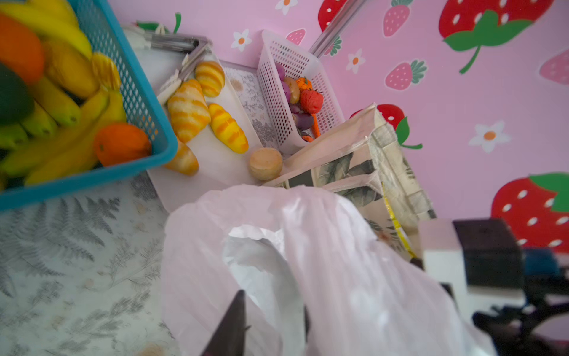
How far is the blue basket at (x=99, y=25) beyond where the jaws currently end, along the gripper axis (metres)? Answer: 0.321 metres
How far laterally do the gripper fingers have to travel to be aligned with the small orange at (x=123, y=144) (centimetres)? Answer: 20.4 centimetres left
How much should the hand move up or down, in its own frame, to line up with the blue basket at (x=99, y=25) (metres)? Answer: 0.159 metres up
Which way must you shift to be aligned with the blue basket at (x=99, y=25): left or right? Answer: left
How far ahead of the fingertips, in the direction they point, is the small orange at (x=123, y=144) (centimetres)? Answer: 20.6 centimetres
